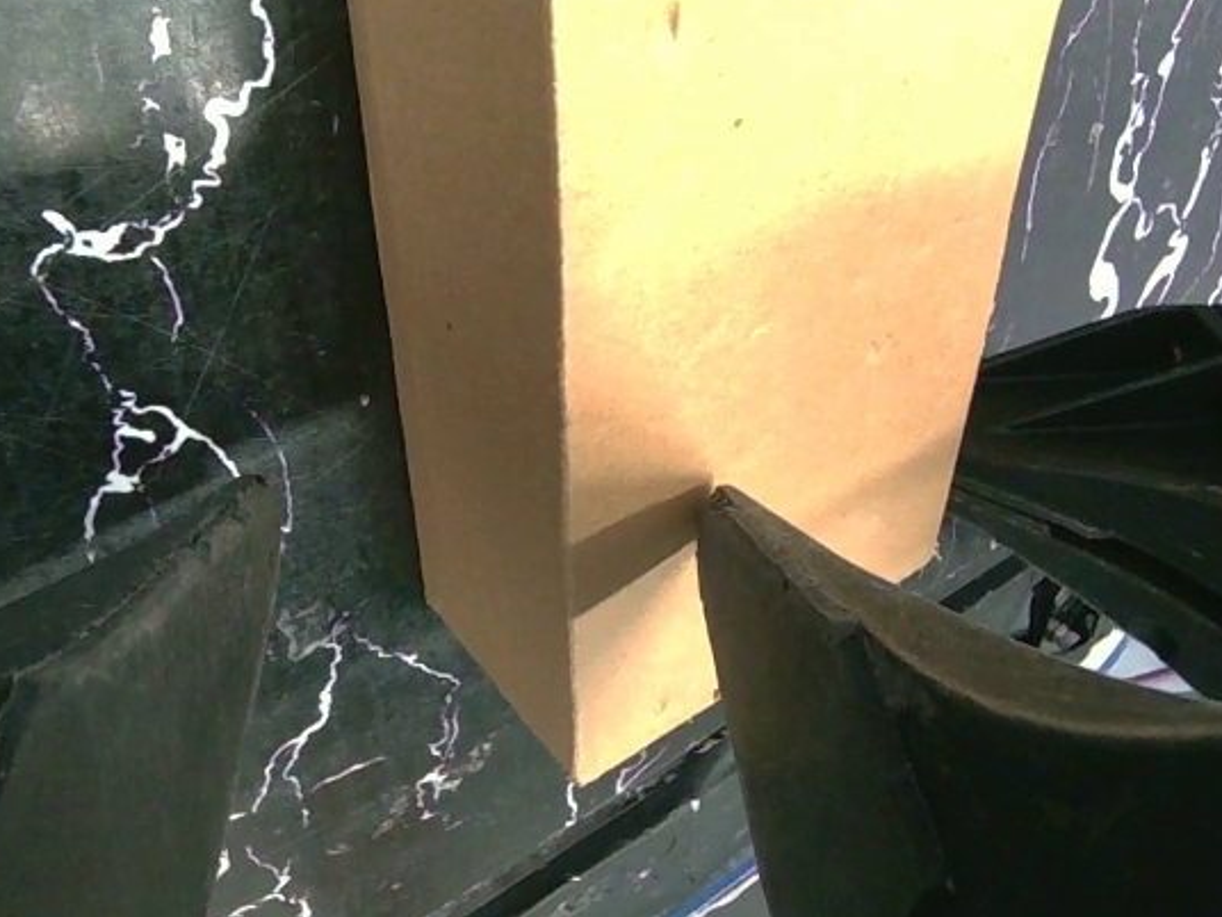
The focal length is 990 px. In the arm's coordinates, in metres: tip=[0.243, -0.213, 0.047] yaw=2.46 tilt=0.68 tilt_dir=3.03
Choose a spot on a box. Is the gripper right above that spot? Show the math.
Box: at (783, 124)
Going straight down, the gripper lands at: (484, 500)
Error right in the picture ≈ 0.033 m
Error up in the picture ≈ 0.056 m
Picture right, in the arm's axes = (cos(yaw), sin(yaw)) = (cos(2.46), sin(2.46)) = (-0.777, 0.630)
Picture up, in the arm's axes = (-sin(yaw), cos(yaw)) = (-0.630, -0.777)
Move = error right * picture right + error up * picture up = 0.033 * (-0.777, 0.630) + 0.056 * (-0.630, -0.777) = (-0.061, -0.023) m
Goal = tip + move = (0.243, -0.213) + (-0.061, -0.023) = (0.182, -0.236) m
Length of the move = sqrt((-0.061)^2 + (-0.023)^2) = 0.065 m
Lined up (within 0.02 m)? 0.065 >= 0.02, so no
